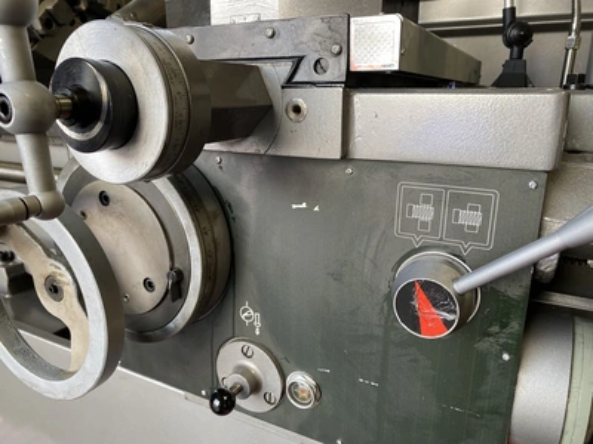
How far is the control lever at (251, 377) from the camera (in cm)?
43.2
